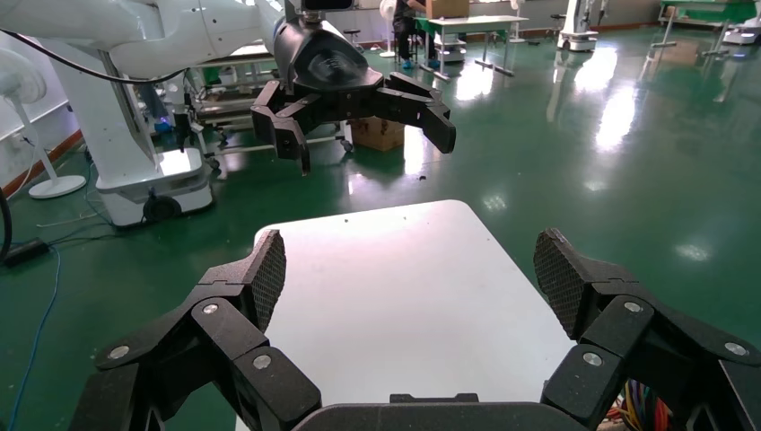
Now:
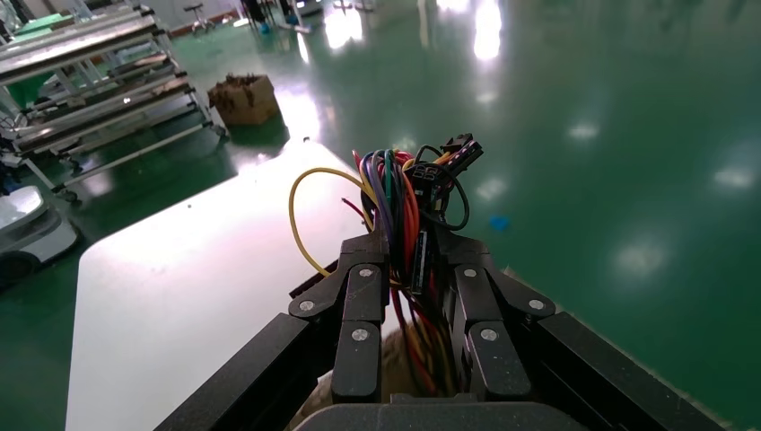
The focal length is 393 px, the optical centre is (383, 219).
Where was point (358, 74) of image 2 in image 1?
[483, 132]
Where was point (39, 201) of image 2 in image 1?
[200, 164]
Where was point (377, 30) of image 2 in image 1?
[507, 93]
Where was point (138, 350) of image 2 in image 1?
[298, 329]
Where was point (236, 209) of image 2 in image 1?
[386, 237]
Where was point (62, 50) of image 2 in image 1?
[254, 50]
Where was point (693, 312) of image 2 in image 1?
out of view
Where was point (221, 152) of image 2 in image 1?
[344, 165]
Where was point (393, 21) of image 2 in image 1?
[529, 90]
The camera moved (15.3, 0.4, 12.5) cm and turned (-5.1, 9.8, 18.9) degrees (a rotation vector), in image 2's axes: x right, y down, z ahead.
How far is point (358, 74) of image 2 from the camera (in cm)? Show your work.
In image 1: (483, 132)
Lens distortion: small
Corrected for the turn = (483, 132) rotated by (5.1, -9.8, -18.9) degrees = (378, 80)
Shift in x = 378 - 358 = 20 px
Pixels from centre = 378 - 383 = -5 px
Depth = (focal length · move right - pixels from centre · move ahead) / shift = (393 · 15.3 - (-5) · 12.5) / 20 = (6012.9 - (-62.5)) / 20 = 6075.4 / 20 = 303.8 cm
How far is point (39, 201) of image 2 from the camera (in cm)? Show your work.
In image 1: (200, 164)
Lens distortion: small
Corrected for the turn = (200, 164) rotated by (5.1, -9.8, -18.9) degrees = (93, 203)
Shift in x = 93 - 39 = 54 px
Pixels from centre = 93 - 383 = -290 px
Depth = (focal length · move right - pixels from centre · move ahead) / shift = (393 · 15.3 - (-290) · 12.5) / 54 = (6012.9 - (-3625)) / 54 = 9637.9 / 54 = 178.5 cm
